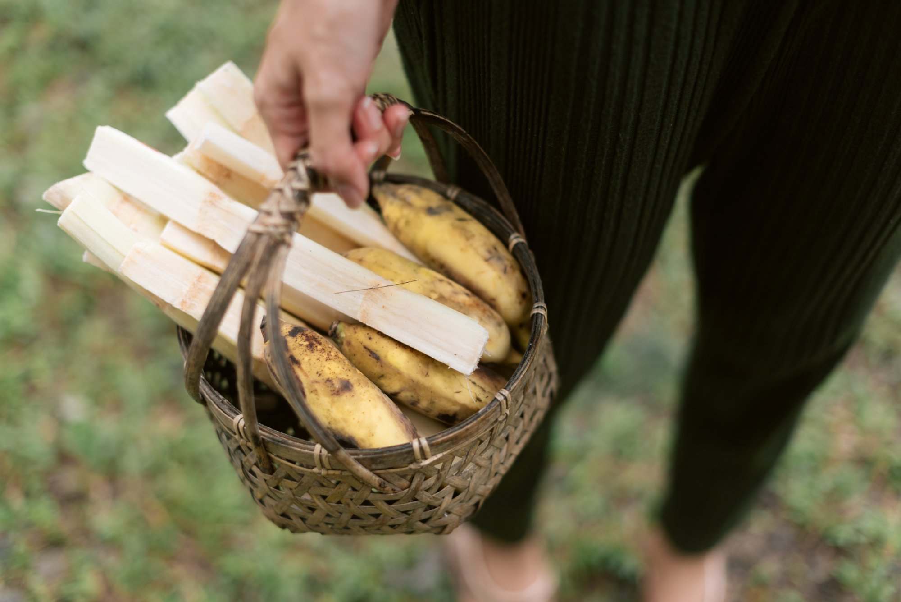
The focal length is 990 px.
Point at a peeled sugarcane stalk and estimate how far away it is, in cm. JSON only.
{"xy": [301, 259], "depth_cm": 63.5}
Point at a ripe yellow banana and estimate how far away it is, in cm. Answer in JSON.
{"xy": [415, 374], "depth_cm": 60.5}
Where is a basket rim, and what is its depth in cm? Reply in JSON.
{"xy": [445, 434], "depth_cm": 54.5}
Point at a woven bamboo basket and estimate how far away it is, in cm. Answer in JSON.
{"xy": [319, 459], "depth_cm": 54.4}
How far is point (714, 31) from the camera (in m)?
0.535
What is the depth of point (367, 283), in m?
0.624
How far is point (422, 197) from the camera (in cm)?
66.9
